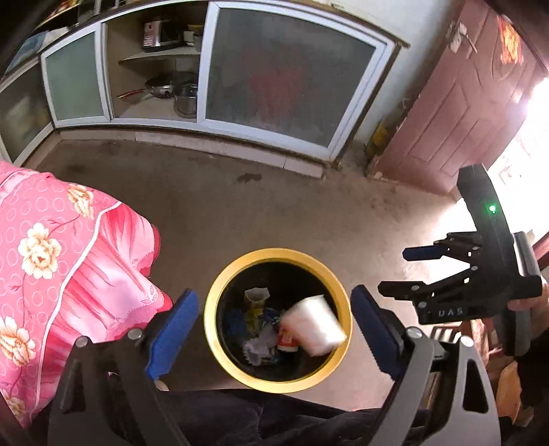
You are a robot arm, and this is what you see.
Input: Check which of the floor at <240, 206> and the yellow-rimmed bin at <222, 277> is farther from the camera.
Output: That's the floor.
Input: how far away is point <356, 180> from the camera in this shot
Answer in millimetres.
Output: I'd say 1067 millimetres.
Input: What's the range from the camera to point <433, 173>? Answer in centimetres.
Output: The camera is 109.6 centimetres from point <433, 173>.
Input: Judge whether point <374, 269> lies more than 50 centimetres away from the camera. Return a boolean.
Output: True
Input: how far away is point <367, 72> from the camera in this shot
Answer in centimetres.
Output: Roughly 51.6 centimetres from the viewpoint.
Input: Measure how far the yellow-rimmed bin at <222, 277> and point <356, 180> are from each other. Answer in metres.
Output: Best guess: 0.961 metres.
